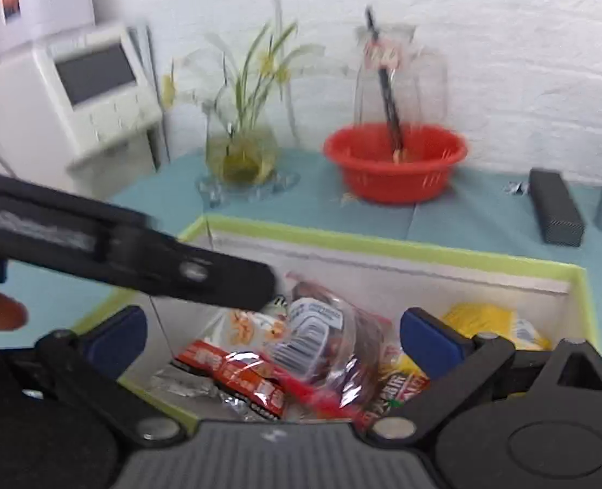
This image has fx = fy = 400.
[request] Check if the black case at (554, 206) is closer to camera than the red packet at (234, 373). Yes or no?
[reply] no
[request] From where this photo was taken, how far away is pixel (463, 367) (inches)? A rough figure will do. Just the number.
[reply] 3
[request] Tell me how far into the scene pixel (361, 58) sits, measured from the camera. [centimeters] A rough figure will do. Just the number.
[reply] 46
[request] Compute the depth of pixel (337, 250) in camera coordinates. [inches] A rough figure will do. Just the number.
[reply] 11
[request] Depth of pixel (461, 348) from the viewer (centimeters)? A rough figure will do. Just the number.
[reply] 10
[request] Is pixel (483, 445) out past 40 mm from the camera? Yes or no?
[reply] yes
